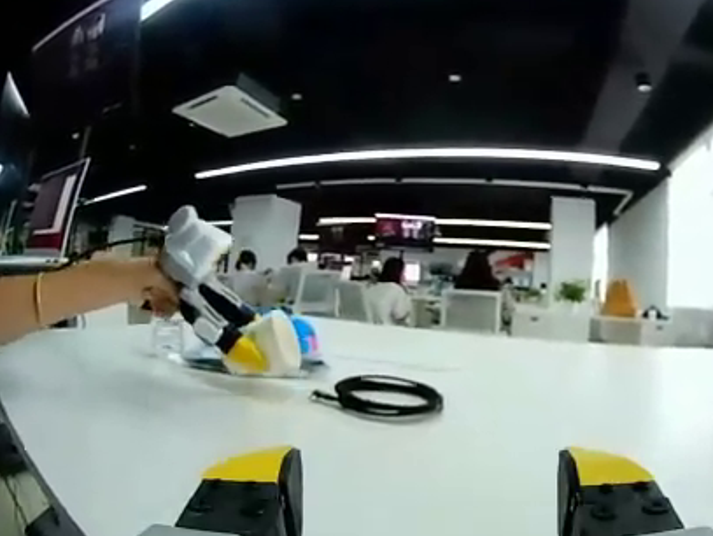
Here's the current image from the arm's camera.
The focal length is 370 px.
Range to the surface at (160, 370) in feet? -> 1.5
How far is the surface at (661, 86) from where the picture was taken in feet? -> 8.1
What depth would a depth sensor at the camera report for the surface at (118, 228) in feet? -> 18.2
